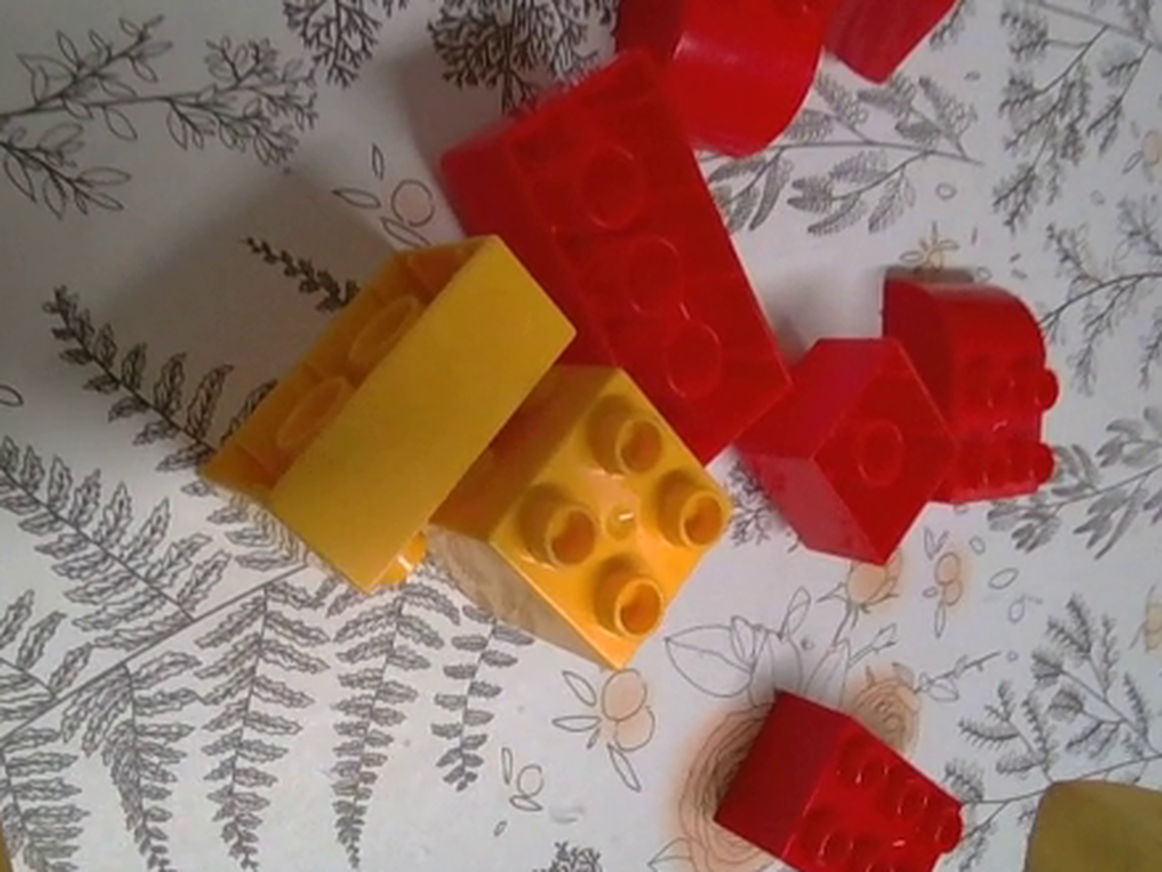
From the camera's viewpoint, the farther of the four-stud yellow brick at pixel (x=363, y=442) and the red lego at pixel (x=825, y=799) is the red lego.
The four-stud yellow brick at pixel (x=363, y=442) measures 4.7 centimetres across.
